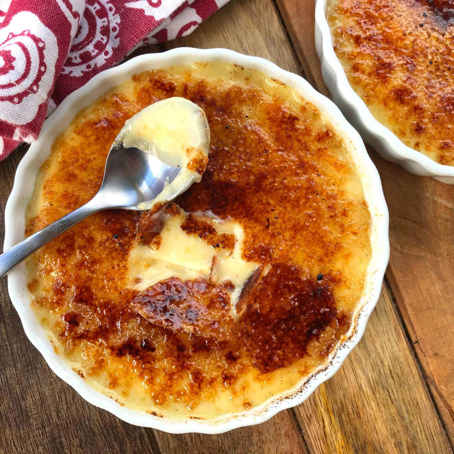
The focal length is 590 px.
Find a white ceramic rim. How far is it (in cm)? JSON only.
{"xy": [28, 186], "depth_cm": 18.2}
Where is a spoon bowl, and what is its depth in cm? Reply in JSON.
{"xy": [133, 177], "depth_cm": 18.1}
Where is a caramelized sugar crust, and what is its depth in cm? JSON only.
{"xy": [236, 185], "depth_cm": 18.2}
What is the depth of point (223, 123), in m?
0.183
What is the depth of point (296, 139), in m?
0.183
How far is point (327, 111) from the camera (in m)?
0.181
